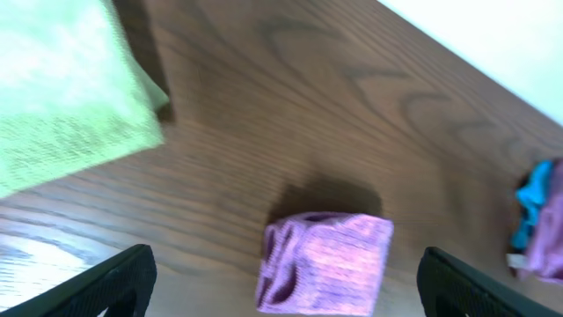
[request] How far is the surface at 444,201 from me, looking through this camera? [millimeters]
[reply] approximately 419 mm
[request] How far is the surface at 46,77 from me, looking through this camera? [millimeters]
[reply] approximately 172 mm
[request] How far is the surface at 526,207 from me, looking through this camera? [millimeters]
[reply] approximately 496 mm
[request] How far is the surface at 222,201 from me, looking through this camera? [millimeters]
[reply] approximately 280 mm
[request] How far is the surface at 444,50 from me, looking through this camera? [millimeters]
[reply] approximately 400 mm
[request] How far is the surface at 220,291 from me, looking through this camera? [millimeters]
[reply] approximately 285 mm
